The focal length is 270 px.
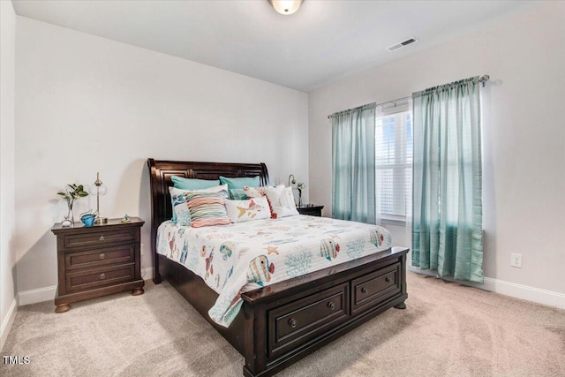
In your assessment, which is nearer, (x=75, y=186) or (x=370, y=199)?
(x=75, y=186)

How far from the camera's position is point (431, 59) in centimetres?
327

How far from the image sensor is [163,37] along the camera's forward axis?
3.02 m

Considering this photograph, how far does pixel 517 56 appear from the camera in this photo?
8.72 feet

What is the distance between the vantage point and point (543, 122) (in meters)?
2.52

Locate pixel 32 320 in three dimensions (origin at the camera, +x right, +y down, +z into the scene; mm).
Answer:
(-2067, 1093, 2266)

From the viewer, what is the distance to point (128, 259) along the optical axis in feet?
9.12

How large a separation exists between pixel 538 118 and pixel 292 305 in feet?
9.26

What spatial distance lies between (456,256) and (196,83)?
3768 mm

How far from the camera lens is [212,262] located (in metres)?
2.00

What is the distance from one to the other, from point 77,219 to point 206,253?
69.1 inches

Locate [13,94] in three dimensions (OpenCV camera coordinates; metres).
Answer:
(-2.47, -0.86, 2.52)

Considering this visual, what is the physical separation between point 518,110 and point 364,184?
1827 millimetres

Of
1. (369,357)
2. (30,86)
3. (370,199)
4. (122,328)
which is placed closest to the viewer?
(369,357)

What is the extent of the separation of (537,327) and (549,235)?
0.89m

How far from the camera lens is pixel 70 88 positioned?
112 inches

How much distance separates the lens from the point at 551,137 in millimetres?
2480

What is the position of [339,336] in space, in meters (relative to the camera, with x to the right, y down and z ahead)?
(0.40, 1.04, 1.92)

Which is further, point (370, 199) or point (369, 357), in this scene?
point (370, 199)

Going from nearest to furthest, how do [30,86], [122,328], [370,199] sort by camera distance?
[122,328] < [30,86] < [370,199]

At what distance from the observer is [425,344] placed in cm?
189

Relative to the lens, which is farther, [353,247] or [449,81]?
[449,81]

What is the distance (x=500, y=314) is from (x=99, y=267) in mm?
3609
